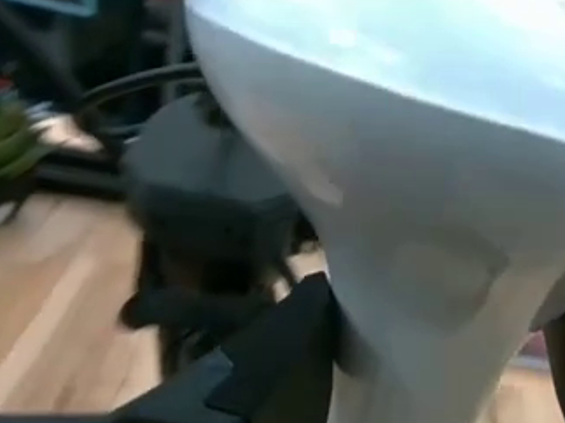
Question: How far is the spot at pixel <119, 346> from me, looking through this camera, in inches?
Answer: Roughly 17.5 in

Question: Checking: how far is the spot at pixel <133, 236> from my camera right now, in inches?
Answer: Roughly 22.2 in

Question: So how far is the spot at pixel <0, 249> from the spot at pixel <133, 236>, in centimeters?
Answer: Roughly 10.4 cm

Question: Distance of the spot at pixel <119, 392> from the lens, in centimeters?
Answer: Roughly 40.8 cm

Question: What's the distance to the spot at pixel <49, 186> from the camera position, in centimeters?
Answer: Roughly 60.5 cm

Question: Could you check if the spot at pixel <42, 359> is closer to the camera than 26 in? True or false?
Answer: True

